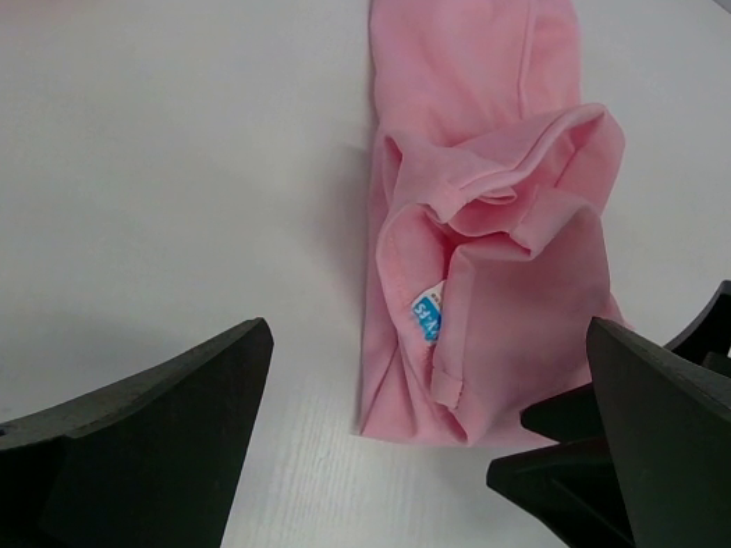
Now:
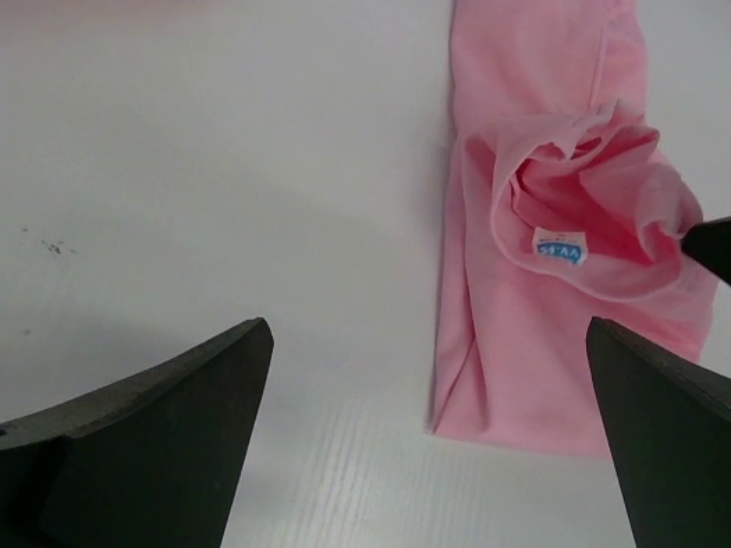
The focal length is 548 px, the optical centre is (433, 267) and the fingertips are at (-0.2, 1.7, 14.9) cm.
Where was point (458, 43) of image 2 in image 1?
[377, 27]
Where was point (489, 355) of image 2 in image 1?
[412, 356]
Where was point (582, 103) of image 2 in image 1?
[511, 85]
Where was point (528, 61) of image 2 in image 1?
[452, 44]
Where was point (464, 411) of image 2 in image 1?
[391, 412]
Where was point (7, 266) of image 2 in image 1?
out of view
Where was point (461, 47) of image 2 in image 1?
[380, 32]
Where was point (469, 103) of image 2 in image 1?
[390, 90]
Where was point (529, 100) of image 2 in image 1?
[456, 85]
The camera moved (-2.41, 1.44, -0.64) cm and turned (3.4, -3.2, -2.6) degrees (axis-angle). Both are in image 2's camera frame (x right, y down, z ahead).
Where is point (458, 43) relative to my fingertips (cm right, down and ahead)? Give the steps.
In image 1: (377, 27)
Lens distortion: small
With the camera's turn undone = (377, 27) rotated by (-3.4, 3.2, 2.6) degrees = (419, 64)
Parallax in x = 419 - 458 = -39 px
Pixels from centre = 419 - 433 = -14 px
Depth = (focal length × move right - pixels from centre × move ahead) / parallax = (548 × (-2.41) - (-14) × (-0.64)) / (-39) = (-1320.68 - 8.96) / (-39) = -1329.64 / (-39) = 34.1 cm
Right of the camera = (x - centre x) × depth / focal length = (458 - 433) × 34.1 / 548 = 1.6 cm
Down from the camera = (y - centre y) × depth / focal length = (43 - 267) × 34.1 / 548 = -13.9 cm
Offset = (right, down, depth) - fingertips = (1.6, -13.9, 34.1) - (-0.2, 1.7, 14.9) = (1.8, -15.6, 19.2) cm
If I closed now, would that point be between the fingertips? no
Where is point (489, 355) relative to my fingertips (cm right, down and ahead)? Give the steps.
In image 1: (412, 356)
Lens distortion: small
With the camera's turn undone = (412, 356) rotated by (-3.4, 3.2, 2.6) degrees = (438, 389)
Parallax in x = 438 - 489 = -51 px
Pixels from centre = 438 - 433 = 5 px
Depth = (focal length × move right - pixels from centre × move ahead) / parallax = (548 × (-2.41) - 5 × (-0.64)) / (-51) = (-1320.68 - (-3.2)) / (-51) = -1317.48 / (-51) = 25.8 cm
Right of the camera = (x - centre x) × depth / focal length = (489 - 433) × 25.8 / 548 = 2.6 cm
Down from the camera = (y - centre y) × depth / focal length = (355 - 267) × 25.8 / 548 = 4.1 cm
Offset = (right, down, depth) - fingertips = (2.6, 4.1, 25.8) - (-0.2, 1.7, 14.9) = (2.8, 2.4, 10.9) cm
If I closed now, would that point be between the fingertips? no
